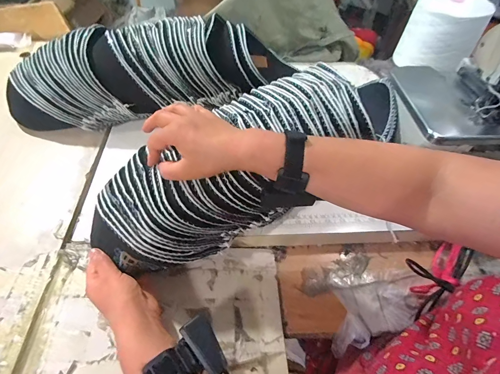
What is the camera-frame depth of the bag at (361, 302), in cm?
46.2
